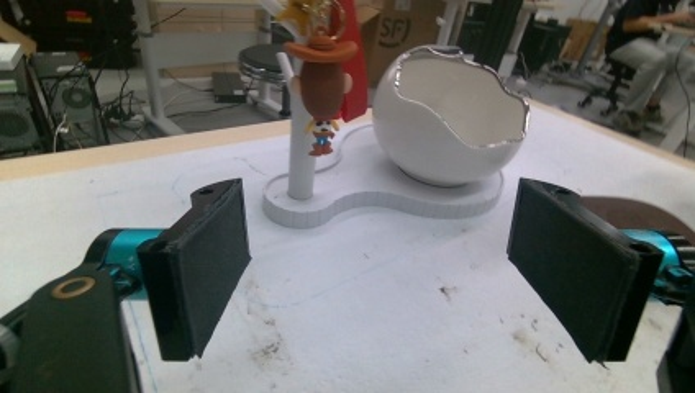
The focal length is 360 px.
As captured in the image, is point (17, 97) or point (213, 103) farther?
point (213, 103)

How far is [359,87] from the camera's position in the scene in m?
0.250

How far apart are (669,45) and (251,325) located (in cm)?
336.8

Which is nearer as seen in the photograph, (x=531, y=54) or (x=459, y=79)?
(x=459, y=79)

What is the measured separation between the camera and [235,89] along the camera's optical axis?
208.7cm

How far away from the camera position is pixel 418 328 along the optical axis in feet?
0.694

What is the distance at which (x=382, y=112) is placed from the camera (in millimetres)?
302

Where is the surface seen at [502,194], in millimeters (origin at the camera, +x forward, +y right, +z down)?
(359, 156, -3)

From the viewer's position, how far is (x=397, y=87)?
290mm

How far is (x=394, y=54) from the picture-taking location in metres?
2.514

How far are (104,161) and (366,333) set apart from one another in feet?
0.886

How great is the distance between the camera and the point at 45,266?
0.687 feet

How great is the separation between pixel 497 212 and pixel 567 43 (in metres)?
4.408

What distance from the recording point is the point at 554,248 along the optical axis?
8.4 centimetres

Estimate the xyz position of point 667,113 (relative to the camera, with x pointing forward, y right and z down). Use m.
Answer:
(2.673, 2.423, -0.628)

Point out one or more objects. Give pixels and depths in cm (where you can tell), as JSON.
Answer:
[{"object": "stand", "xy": [386, 203], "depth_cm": 30.7}, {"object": "cracked-egg white bowl", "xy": [446, 123]}, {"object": "cowboy-figure keychain", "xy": [323, 72], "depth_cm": 19.9}]

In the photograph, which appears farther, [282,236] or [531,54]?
[531,54]

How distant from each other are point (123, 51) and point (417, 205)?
8.300 ft
